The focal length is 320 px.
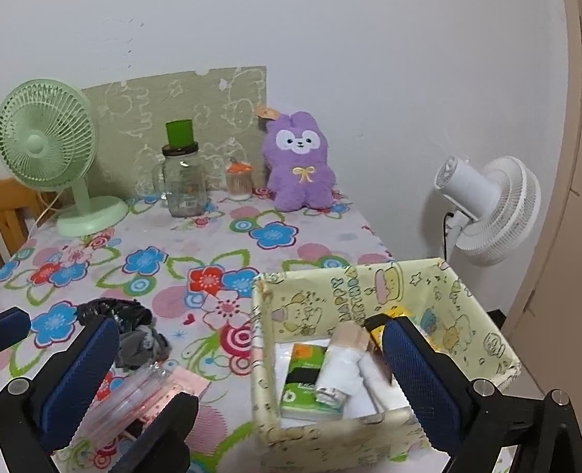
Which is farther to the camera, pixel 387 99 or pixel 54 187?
pixel 387 99

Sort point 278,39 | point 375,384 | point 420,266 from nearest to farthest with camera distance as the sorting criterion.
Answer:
point 375,384
point 420,266
point 278,39

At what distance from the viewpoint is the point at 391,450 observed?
0.639 feet

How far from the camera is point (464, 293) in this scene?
0.258 meters

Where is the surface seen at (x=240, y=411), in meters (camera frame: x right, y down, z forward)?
(-0.042, 0.161, 0.259)

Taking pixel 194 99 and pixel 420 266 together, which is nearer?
pixel 420 266

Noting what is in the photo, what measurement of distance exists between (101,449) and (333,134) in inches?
28.69

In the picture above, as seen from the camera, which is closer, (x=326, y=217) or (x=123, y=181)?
(x=326, y=217)

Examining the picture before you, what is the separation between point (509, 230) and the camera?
1.908 ft

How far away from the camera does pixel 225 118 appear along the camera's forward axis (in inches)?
26.10

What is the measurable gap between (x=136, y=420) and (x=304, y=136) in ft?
1.888

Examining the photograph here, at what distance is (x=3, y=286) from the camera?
14.84 inches

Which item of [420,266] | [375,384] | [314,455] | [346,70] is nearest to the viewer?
[314,455]

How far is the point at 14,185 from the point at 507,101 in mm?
1411

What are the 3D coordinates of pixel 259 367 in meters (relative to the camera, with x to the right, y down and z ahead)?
(-0.019, 0.085, 0.194)

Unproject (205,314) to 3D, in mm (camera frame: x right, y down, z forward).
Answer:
(-103, 96, 373)

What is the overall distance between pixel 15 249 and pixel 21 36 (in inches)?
23.52

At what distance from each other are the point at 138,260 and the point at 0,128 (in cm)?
36.8

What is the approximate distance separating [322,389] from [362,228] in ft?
1.253

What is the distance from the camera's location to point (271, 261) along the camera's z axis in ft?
1.563

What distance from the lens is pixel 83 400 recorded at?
0.069 metres

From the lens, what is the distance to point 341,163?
0.761 m

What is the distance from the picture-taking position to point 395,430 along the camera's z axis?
0.167m
